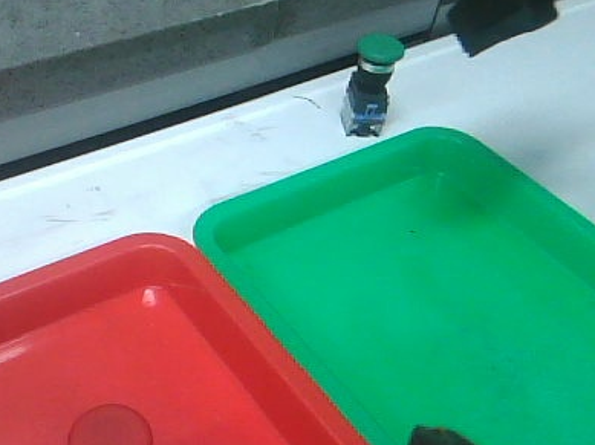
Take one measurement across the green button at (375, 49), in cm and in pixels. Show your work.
Actual size ≈ 3.7 cm
Endpoints: (358, 49), (404, 49)
Size in the image = 404 - 358 = 46 px
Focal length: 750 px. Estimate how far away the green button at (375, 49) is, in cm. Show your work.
Depth = focal length * actual size / size in the image = 750 * 3.7 / 46 = 60.3 cm
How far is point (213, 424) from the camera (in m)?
0.43
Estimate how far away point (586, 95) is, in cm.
70.9
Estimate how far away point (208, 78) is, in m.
0.62
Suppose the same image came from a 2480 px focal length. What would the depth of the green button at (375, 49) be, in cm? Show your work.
Depth = focal length * actual size / size in the image = 2480 * 3.7 / 46 = 199.5 cm
